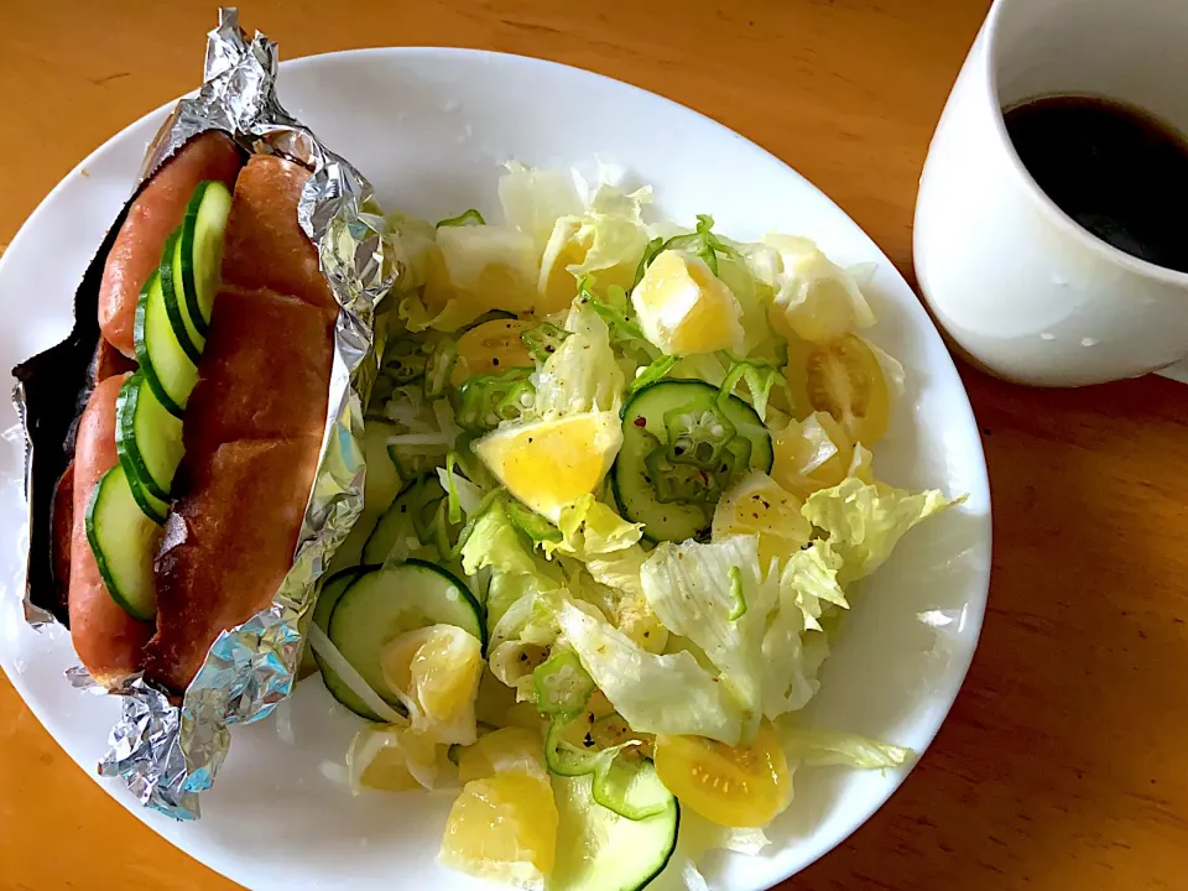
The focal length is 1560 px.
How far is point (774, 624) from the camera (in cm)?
41.0
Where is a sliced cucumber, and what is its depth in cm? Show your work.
Position in the image: (687, 473)
Opposite edges: (634, 521), (730, 396)
Apparent size = √((730 - 634)² + (521 - 396)²) = 158 px
Physical size ≈ 4.4 cm
Distance from the camera = focal length × physical size / apparent size = 1560 × 4.4 / 158 = 43.4 cm
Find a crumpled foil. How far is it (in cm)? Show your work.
Position in the image: (337, 491)
Opposite edges: (194, 813), (275, 46)
Apparent size = √((275 - 194)² + (813 - 46)²) = 771 px
Physical size ≈ 20.3 cm
Distance from the camera = focal length × physical size / apparent size = 1560 × 20.3 / 771 = 41.1 cm
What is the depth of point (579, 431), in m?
0.422
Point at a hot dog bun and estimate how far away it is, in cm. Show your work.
Position in the image: (245, 427)
Opposite edges: (182, 691), (297, 167)
Apparent size = √((297 - 182)² + (691 - 167)²) = 536 px
Physical size ≈ 14.2 cm
Distance from the camera = focal length × physical size / apparent size = 1560 × 14.2 / 536 = 41.3 cm
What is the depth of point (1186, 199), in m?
0.423
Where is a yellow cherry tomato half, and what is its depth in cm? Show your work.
Position in the image: (727, 777)
Opposite edges: (656, 762), (791, 790)
Apparent size = √((791 - 656)² + (790 - 762)²) = 138 px
Physical size ≈ 3.5 cm
Distance from the camera = focal length × physical size / apparent size = 1560 × 3.5 / 138 = 39.6 cm
